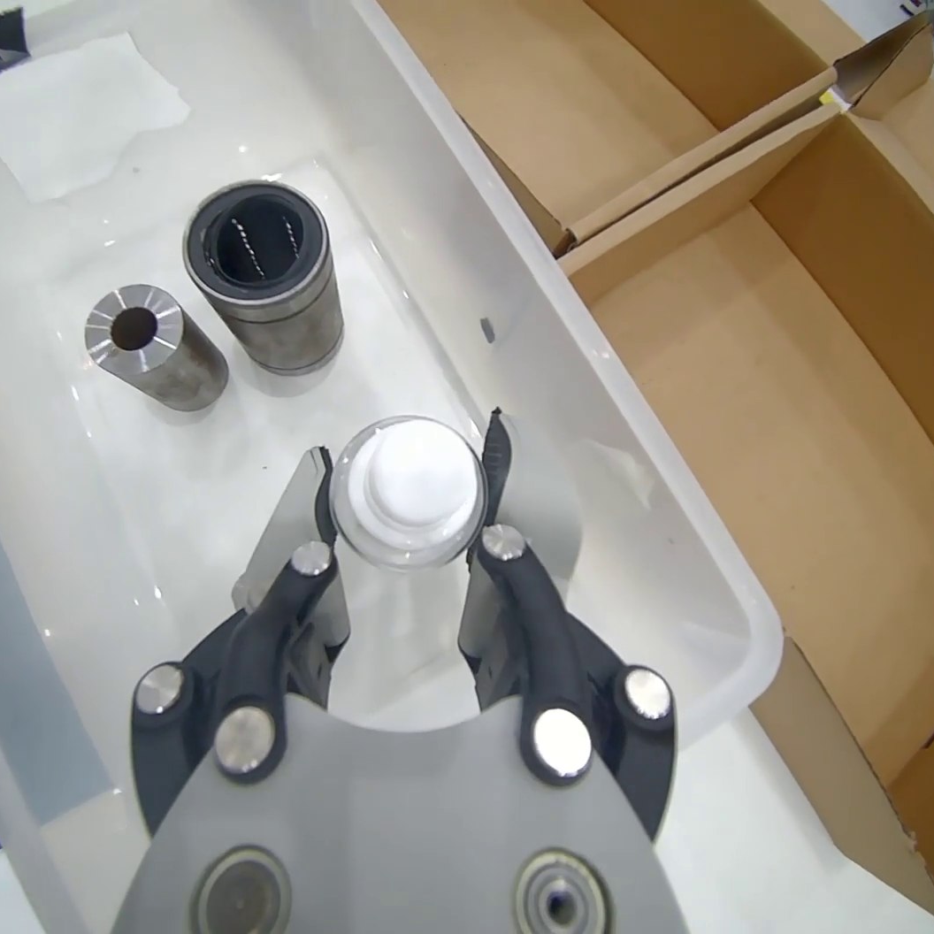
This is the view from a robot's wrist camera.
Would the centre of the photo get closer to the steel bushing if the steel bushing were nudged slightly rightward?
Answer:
yes
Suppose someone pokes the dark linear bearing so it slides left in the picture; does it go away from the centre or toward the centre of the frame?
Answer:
away from the centre
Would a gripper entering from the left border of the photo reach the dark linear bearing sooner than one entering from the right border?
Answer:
yes
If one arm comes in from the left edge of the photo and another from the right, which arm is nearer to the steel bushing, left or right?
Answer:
left
